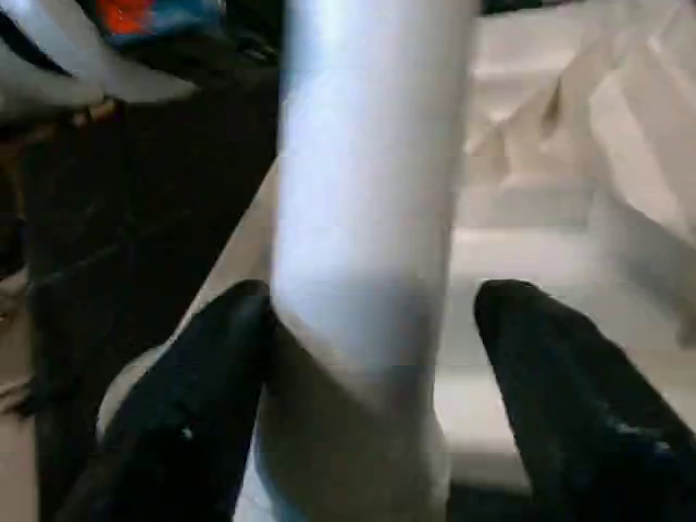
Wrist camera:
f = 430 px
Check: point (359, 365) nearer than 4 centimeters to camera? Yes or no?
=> No
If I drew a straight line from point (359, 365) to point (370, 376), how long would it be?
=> 0.3 centimeters
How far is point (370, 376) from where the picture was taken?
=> 8.2 centimeters
